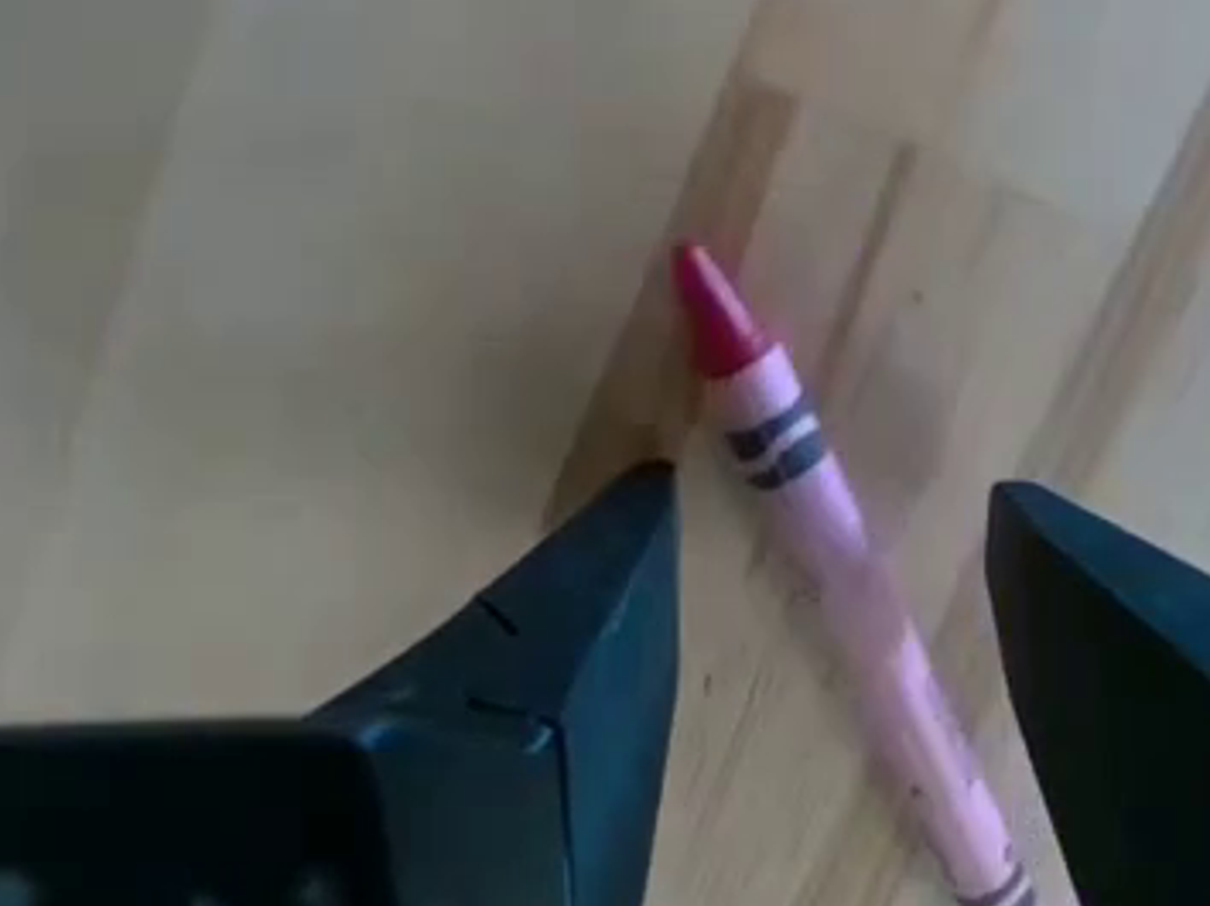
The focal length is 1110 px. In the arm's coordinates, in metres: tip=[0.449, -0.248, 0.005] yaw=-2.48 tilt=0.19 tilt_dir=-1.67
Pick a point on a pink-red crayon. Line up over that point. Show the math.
Pink-red crayon: at (774, 432)
Spot straight below the gripper: (856, 501)
Offset right in the picture: about -0.009 m
Offset up in the picture: about 0.008 m
Picture right, in the arm's axes = (cos(yaw), sin(yaw)) = (cos(-2.48), sin(-2.48)) = (-0.789, -0.614)
Picture up, in the arm's axes = (-sin(yaw), cos(yaw)) = (0.614, -0.789)
Move = offset right * picture right + offset up * picture up = -0.009 * (-0.789, -0.614) + 0.008 * (0.614, -0.789) = (0.012, -0.001) m
Target = tip + move = (0.449, -0.248) + (0.012, -0.001) = (0.461, -0.249) m
Distance to move = sqrt(0.012^2 + (-0.001)^2) = 0.012 m
Lined up to begin with (within 0.02 m)? 0.012 < 0.02, so yes
